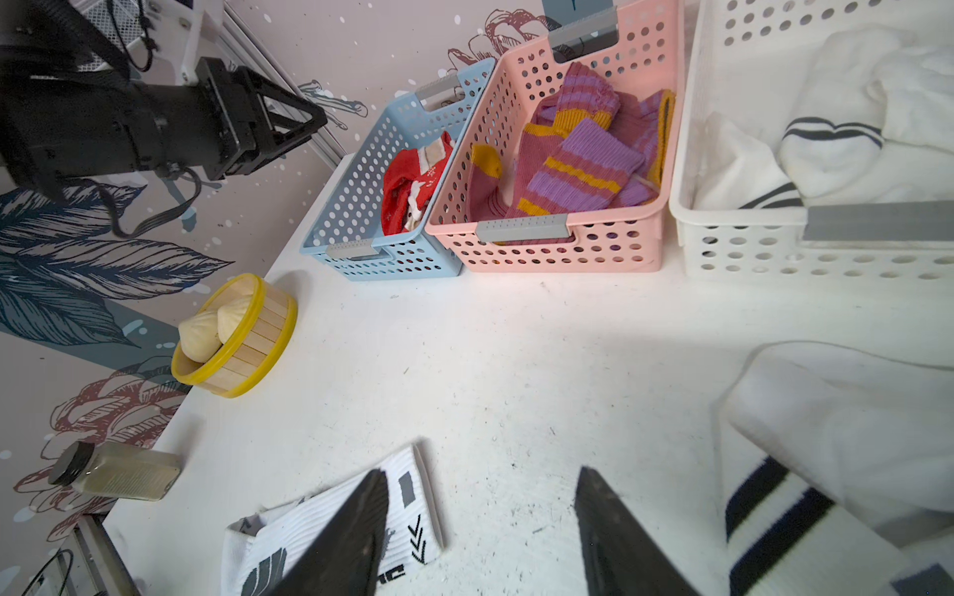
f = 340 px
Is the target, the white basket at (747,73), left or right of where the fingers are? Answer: right
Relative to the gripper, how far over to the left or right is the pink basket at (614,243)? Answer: 10.5 centimetres to the right
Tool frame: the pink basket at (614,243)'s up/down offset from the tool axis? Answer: 0.4 centimetres up
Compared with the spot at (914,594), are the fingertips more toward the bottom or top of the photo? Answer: top
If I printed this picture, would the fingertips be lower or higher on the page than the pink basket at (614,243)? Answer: lower
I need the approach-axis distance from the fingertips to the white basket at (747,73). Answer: roughly 33.6 centimetres
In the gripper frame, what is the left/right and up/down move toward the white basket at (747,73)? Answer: 26.9 centimetres to the right / 12.4 centimetres up
